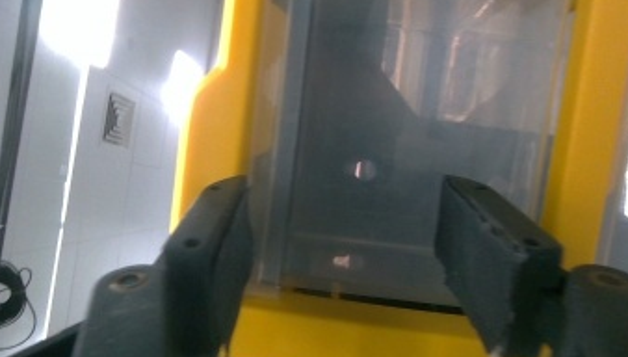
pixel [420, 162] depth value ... 9.7 centimeters
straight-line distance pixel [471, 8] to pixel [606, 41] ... 3.5 centimeters
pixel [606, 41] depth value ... 10.4 centimeters
